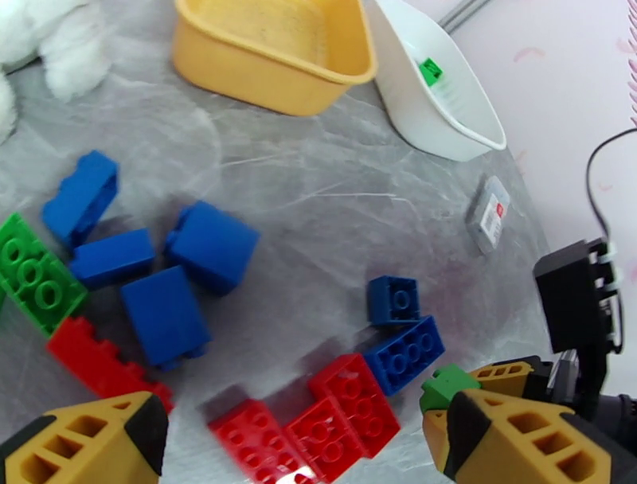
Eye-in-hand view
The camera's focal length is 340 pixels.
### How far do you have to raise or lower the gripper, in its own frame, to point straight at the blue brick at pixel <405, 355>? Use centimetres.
down 7.6

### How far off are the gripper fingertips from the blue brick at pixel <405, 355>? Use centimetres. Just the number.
13.8

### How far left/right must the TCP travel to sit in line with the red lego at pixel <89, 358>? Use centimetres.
left 9.8

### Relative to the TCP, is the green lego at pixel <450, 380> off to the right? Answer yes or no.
Yes.

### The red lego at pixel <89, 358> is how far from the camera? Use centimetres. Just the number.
11.5

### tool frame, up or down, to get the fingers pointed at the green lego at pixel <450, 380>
down

